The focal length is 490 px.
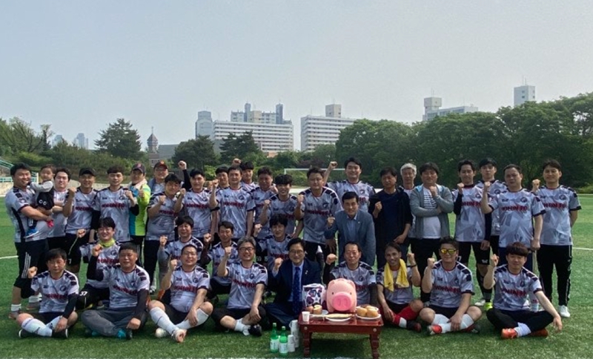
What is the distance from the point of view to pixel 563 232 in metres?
6.19

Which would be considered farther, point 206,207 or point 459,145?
point 459,145

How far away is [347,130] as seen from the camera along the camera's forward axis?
212 feet

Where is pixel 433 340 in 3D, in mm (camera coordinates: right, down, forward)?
(1481, 1738, 5266)

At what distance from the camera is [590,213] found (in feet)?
65.0

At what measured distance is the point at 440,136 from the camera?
45.7 metres

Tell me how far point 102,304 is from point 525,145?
3918cm

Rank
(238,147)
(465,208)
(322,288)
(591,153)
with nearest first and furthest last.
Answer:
1. (322,288)
2. (465,208)
3. (591,153)
4. (238,147)

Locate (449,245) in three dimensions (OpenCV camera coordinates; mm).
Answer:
(1806, 774, 5738)

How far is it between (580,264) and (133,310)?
828 cm

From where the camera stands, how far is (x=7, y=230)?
16.0 metres

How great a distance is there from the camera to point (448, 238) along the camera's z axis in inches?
232

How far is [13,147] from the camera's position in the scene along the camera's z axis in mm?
64812

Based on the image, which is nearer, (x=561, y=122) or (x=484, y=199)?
(x=484, y=199)

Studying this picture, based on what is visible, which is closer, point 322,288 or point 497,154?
point 322,288

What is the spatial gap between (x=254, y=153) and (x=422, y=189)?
60820 mm

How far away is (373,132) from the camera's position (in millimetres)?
60969

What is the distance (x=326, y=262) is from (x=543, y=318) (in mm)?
2538

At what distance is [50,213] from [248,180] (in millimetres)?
2993

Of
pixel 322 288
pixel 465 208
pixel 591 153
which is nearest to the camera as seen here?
pixel 322 288

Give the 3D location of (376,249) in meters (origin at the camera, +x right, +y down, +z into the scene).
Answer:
(1.07, 0.94, 6.56)

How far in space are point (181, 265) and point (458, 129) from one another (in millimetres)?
41260

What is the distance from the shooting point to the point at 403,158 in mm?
52844
